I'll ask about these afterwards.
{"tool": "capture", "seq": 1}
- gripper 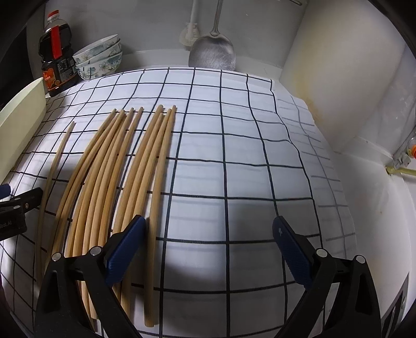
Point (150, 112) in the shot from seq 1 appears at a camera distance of 19 centimetres.
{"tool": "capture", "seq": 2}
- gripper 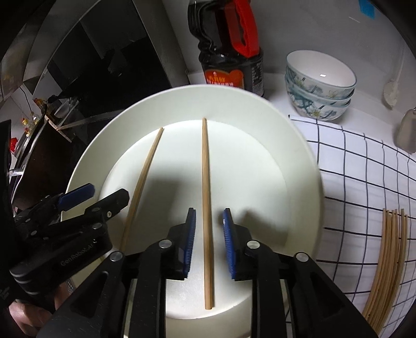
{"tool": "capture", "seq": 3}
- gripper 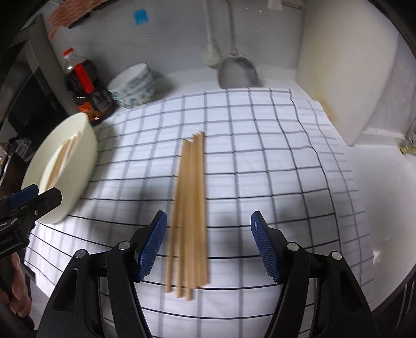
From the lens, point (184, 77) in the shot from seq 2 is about 30 centimetres away.
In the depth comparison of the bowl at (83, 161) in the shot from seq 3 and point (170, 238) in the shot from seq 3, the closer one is point (170, 238) in the shot from seq 3.
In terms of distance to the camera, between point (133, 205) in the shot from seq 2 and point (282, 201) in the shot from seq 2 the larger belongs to point (133, 205) in the shot from seq 2.
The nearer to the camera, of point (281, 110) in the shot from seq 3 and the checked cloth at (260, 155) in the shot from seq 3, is the checked cloth at (260, 155) in the shot from seq 3.
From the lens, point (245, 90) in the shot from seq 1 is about 24 centimetres away.
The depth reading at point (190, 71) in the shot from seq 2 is 31 centimetres.
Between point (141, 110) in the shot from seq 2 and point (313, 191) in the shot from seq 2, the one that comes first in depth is point (313, 191) in the shot from seq 2.
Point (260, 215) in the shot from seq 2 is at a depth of 15 centimetres.
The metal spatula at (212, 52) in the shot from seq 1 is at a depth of 23 centimetres.
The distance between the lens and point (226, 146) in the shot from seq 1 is 17 centimetres.
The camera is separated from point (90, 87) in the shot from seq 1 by 21 centimetres.
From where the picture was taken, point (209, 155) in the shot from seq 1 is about 16 centimetres away.
